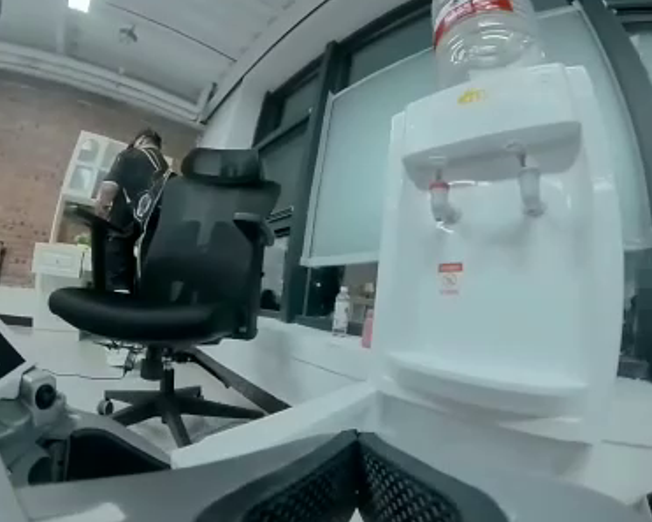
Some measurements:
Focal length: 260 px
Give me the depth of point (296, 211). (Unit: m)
The photo places point (296, 211) at a depth of 1.65 m.
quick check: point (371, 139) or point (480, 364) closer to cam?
Of point (371, 139) and point (480, 364), the shallower in depth is point (480, 364).
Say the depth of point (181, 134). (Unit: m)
The depth of point (181, 134) is 2.97 m.
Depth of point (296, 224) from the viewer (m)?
From the viewpoint of this photo, point (296, 224) is 1.63 m away.
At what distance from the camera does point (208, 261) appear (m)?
In camera coordinates, point (208, 261) has a depth of 1.01 m.
